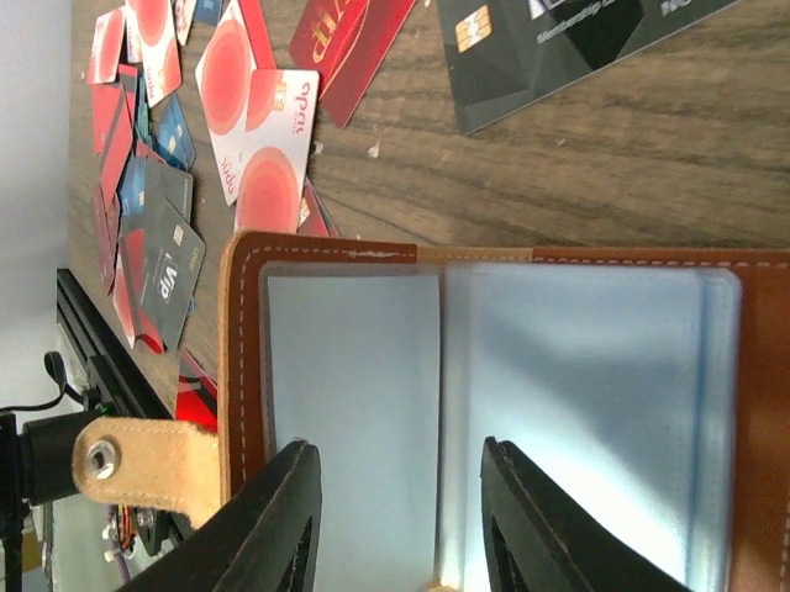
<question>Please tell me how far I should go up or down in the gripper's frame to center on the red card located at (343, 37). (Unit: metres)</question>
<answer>The TCP, moving up or down in the tool frame to center on the red card located at (343, 37), needs to go 0.083 metres up.</answer>
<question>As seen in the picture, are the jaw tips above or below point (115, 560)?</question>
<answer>The jaw tips appear above point (115, 560) in the picture.</answer>
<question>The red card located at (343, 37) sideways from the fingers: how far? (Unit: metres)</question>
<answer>For the red card located at (343, 37): 0.021 metres left.</answer>
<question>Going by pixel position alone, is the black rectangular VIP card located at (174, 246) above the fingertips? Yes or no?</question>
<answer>Yes.</answer>
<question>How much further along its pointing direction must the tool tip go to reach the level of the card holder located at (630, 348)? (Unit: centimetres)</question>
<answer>Roughly 0.6 centimetres.</answer>
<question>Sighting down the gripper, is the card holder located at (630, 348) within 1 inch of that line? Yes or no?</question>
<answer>no</answer>
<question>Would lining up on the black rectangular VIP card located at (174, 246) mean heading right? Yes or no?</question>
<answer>no</answer>
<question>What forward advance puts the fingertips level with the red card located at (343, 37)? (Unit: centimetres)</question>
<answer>The red card located at (343, 37): 12.5 centimetres.</answer>
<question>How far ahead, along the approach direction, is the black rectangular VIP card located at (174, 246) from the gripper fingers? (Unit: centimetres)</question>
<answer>The black rectangular VIP card located at (174, 246): 20.1 centimetres.</answer>
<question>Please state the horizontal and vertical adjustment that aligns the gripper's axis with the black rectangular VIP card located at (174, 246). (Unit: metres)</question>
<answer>To center the black rectangular VIP card located at (174, 246) on the tool axis, the gripper moves 0.136 metres left and 0.024 metres down.</answer>
